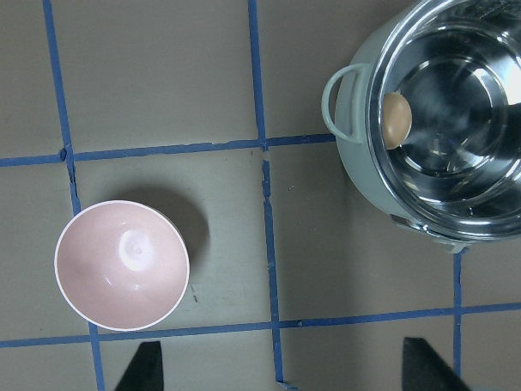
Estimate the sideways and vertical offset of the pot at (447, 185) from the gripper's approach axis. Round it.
21 cm right, then 5 cm up
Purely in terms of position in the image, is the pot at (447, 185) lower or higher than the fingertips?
higher
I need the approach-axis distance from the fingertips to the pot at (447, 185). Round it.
30 cm
